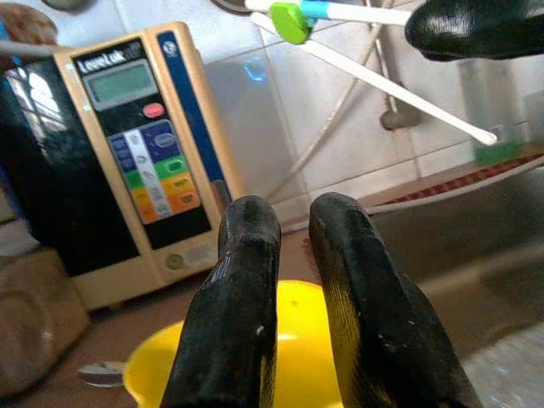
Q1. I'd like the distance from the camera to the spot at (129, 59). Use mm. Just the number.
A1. 345

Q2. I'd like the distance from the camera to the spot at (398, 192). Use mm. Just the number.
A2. 527

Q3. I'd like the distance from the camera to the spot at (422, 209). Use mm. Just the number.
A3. 476

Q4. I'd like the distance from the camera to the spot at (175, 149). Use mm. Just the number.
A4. 362

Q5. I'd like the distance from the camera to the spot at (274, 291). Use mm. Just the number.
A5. 66

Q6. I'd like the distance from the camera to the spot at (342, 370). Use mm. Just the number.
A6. 71

